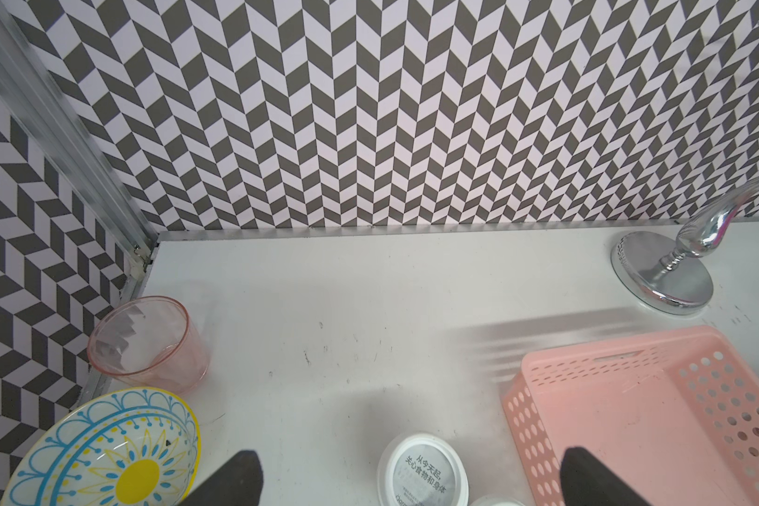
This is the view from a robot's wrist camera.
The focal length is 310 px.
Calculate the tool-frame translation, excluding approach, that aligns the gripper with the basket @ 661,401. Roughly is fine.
33 centimeters right / 21 centimeters down

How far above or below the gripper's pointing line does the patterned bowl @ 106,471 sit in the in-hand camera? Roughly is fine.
17 centimeters down

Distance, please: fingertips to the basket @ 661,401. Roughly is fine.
45 centimeters

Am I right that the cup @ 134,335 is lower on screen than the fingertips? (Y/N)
N

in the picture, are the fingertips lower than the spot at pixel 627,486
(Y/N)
N

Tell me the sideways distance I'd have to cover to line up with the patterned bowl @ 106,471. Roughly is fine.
24 centimeters left

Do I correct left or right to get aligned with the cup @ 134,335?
left

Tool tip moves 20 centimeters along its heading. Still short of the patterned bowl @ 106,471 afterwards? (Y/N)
N

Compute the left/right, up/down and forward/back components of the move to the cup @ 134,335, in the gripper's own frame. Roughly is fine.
25 centimeters left / 10 centimeters down / 19 centimeters forward

